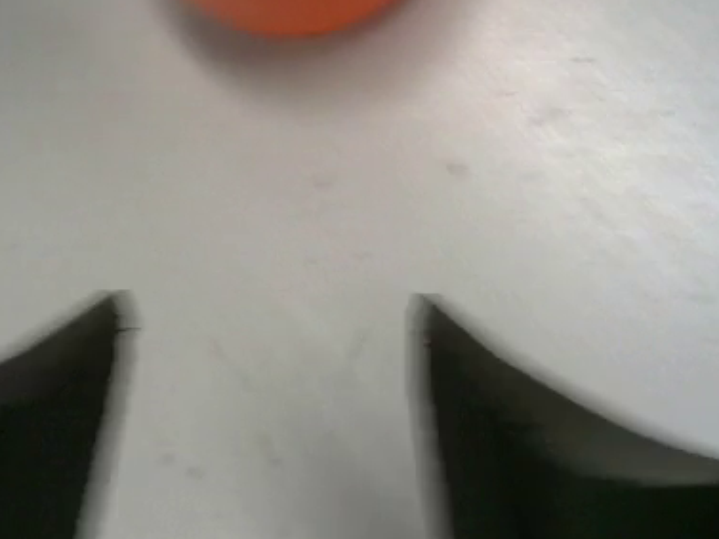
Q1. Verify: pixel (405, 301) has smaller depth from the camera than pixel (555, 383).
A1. No.

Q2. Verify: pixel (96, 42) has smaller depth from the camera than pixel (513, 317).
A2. No.

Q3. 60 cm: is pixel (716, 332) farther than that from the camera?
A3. No.

